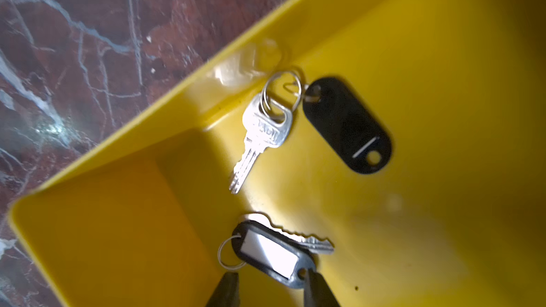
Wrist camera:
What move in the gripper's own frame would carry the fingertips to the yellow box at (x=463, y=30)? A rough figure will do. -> right by 8 centimeters; up by 8 centimeters; forward by 5 centimeters
